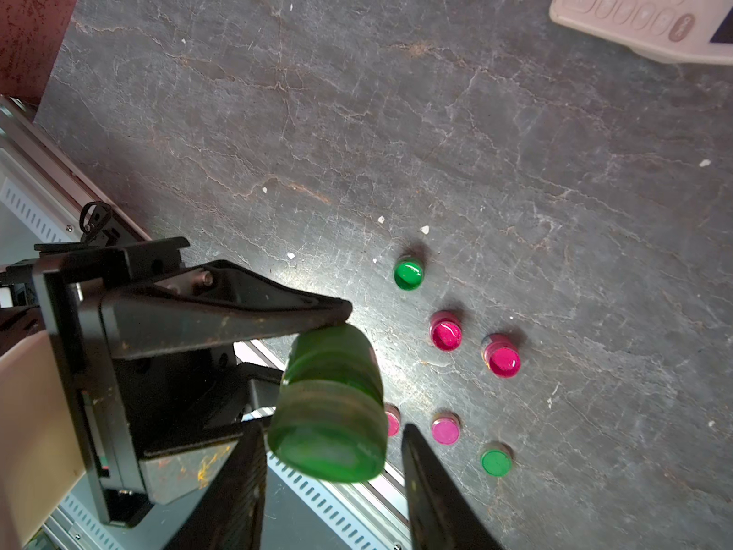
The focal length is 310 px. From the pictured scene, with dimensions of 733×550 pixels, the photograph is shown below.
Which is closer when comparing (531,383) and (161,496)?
(161,496)

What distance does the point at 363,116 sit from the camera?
330 millimetres

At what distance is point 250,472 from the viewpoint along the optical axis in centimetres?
7.7

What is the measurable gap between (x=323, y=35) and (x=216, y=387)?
13.33 inches

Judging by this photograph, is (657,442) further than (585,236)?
Yes

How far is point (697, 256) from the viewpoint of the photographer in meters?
0.316

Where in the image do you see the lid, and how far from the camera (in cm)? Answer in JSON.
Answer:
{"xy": [329, 429], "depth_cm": 8.2}

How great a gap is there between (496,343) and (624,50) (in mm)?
270

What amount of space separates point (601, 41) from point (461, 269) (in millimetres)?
222

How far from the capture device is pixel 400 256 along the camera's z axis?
0.351m

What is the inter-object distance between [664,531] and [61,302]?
0.555 m

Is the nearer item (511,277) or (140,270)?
(140,270)

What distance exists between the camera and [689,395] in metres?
0.339

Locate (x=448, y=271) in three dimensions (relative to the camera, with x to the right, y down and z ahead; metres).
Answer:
(0.087, -0.005, 0.347)

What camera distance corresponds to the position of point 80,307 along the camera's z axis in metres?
0.092

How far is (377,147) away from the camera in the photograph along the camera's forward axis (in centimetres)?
33.4

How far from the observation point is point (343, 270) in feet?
1.191

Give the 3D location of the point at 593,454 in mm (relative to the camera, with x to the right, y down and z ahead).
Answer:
(241, 180, 363)
